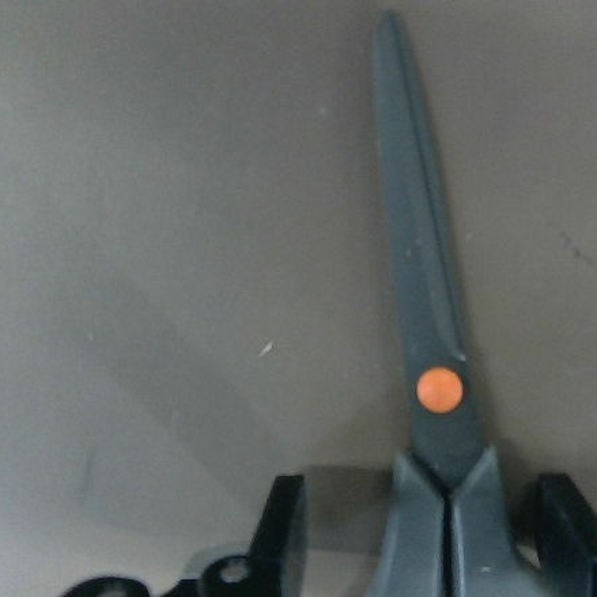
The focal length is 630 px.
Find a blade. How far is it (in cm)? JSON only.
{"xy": [446, 441], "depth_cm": 14.5}
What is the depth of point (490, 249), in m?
0.14
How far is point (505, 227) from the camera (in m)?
0.14
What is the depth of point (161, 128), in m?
0.14
